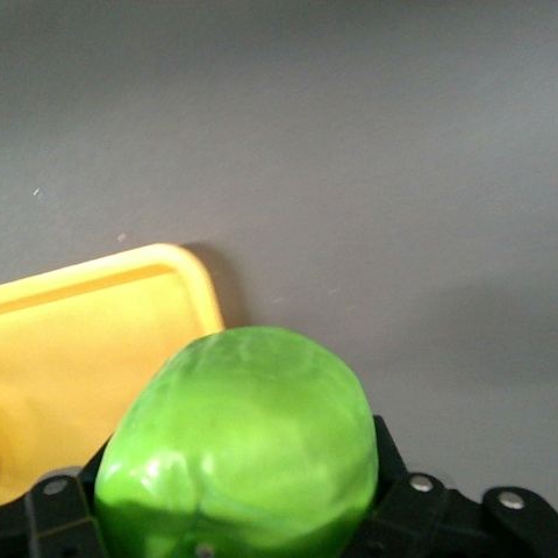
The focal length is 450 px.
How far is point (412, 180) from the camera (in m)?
0.308
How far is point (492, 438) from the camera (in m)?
0.327
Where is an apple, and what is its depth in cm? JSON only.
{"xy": [242, 448], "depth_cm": 10.0}
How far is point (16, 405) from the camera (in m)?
0.397
